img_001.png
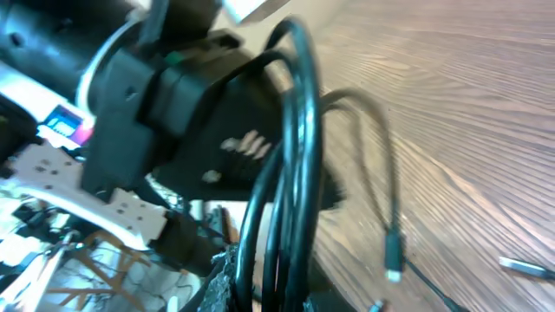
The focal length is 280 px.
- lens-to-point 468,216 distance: 0.32 m.
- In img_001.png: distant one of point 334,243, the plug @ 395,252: Point 334,243.
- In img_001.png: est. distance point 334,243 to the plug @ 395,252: 0.09 m.
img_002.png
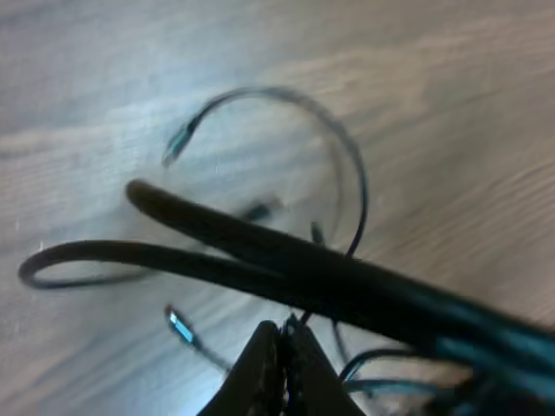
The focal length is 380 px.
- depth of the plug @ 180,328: 0.32 m.
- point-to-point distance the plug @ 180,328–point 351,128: 0.23 m.
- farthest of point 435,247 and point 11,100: Point 435,247.
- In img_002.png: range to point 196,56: 0.30 m.
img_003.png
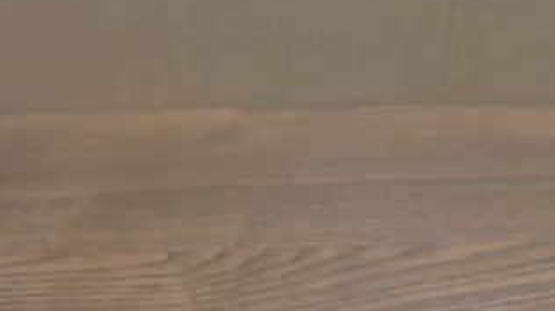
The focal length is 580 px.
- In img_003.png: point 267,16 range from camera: 0.59 m.
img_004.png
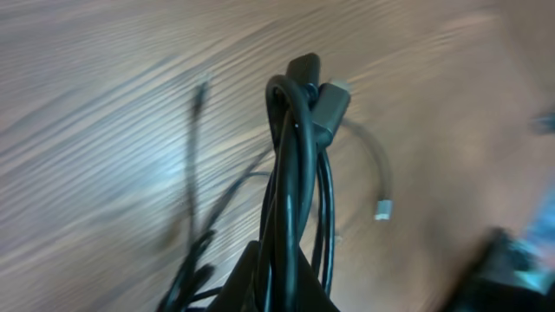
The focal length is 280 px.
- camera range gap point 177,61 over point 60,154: 0.07 m.
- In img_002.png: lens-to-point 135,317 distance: 0.31 m.
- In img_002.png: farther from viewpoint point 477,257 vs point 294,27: Point 477,257.
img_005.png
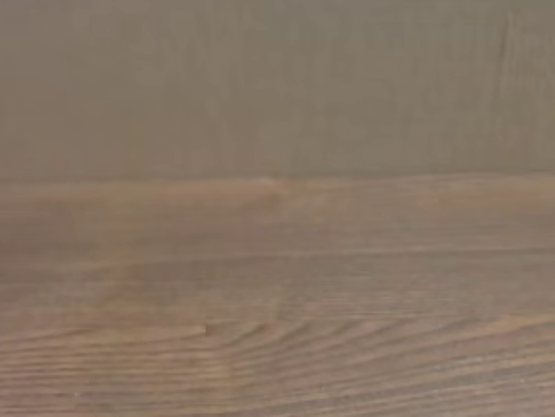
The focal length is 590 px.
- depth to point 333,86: 0.59 m.
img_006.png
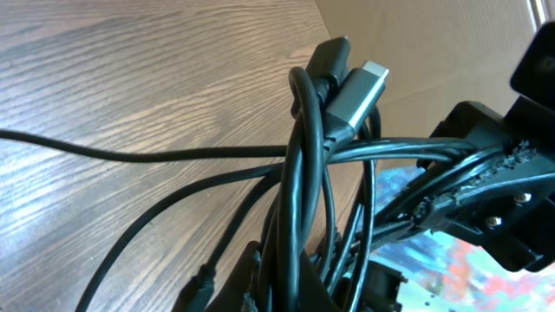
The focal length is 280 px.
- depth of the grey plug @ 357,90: 0.10 m.
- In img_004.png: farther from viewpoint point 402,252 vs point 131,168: Point 402,252.
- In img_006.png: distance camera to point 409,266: 1.04 m.
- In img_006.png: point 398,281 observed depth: 0.40 m.
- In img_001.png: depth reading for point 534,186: 0.29 m.
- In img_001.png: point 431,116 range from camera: 0.43 m.
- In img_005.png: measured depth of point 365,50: 0.58 m.
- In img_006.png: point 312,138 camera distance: 0.08 m.
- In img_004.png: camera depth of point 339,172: 0.39 m.
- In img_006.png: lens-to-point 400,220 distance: 0.15 m.
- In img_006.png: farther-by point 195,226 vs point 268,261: 0.30 m.
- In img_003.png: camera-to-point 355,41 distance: 0.60 m.
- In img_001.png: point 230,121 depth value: 0.12 m.
